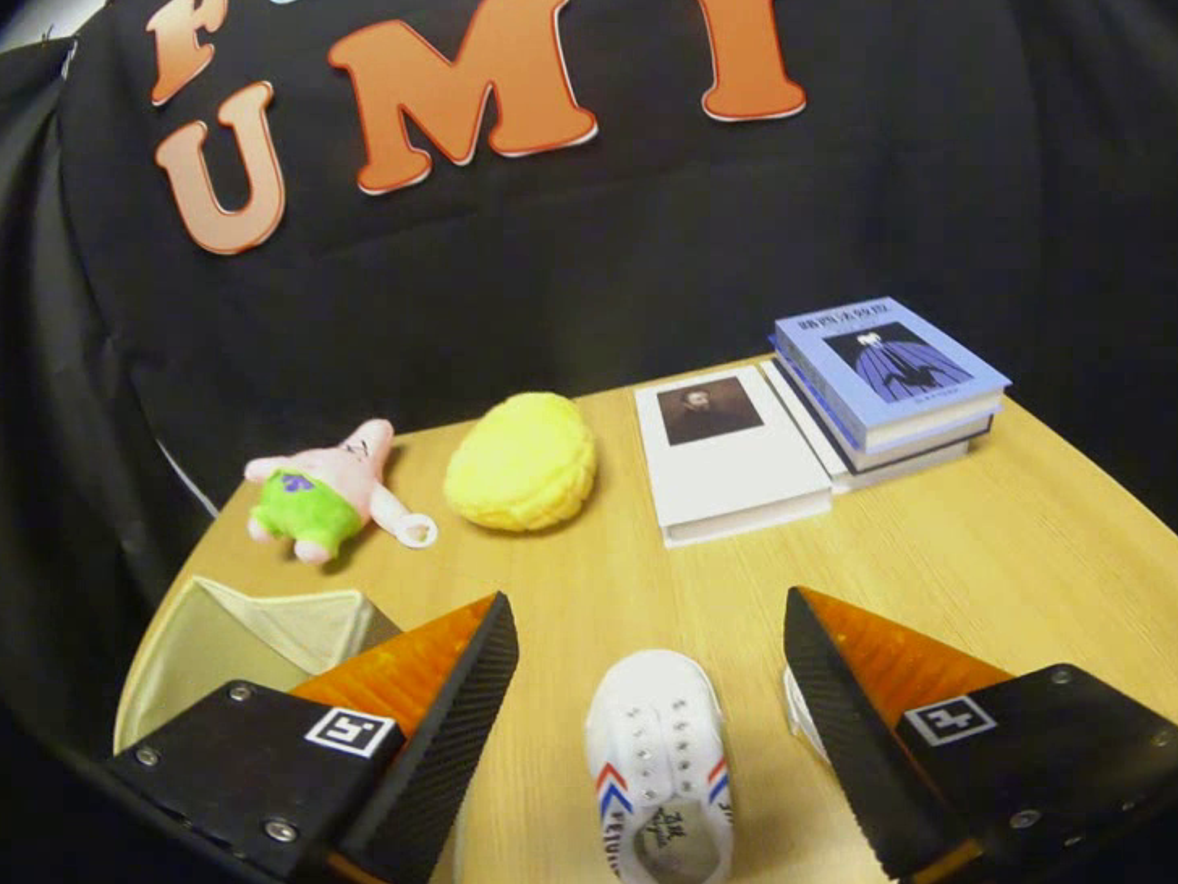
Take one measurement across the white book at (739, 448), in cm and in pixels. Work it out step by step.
Actual size ≈ 15.2 cm
Edge pixels: (649, 469), (801, 435)
Size in the image = √((801 − 649)² + (469 − 435)²) = 156 px
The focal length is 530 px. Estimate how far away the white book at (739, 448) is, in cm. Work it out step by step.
Depth = focal length × actual size / size in the image = 530 × 15.2 / 156 = 51.6 cm
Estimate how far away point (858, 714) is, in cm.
7.5
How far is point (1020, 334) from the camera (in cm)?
81.9
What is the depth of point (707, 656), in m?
0.33
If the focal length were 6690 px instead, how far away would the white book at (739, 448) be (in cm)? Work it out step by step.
Depth = focal length × actual size / size in the image = 6690 × 15.2 / 156 = 651.8 cm
